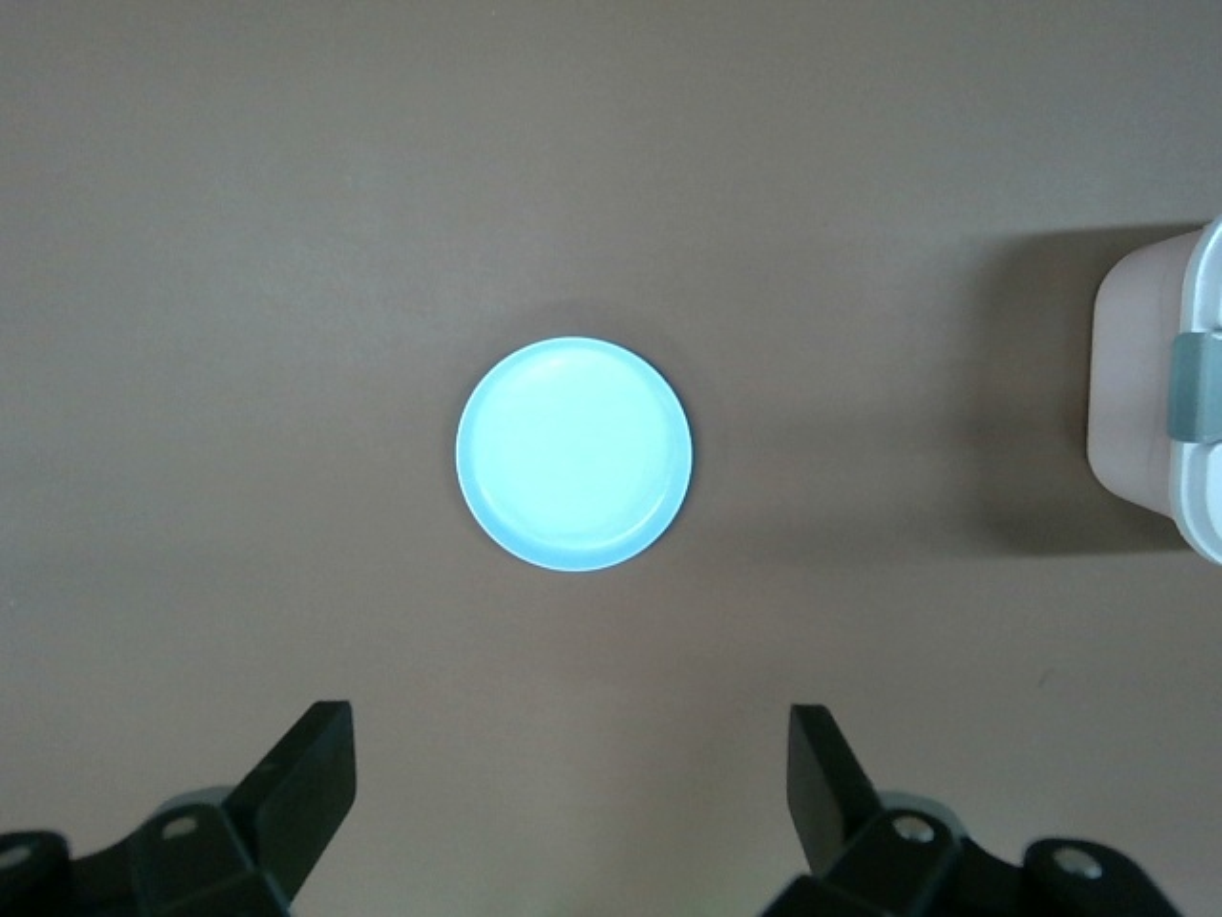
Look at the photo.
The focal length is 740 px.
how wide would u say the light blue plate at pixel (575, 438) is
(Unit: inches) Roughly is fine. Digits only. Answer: 7
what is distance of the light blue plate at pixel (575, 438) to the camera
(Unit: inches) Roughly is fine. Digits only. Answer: 23
